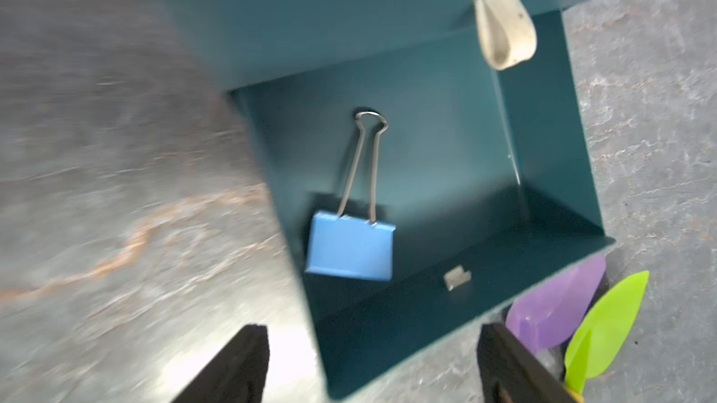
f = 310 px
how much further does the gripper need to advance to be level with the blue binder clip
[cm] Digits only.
8.3
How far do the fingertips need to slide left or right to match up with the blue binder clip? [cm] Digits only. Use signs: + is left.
1.0
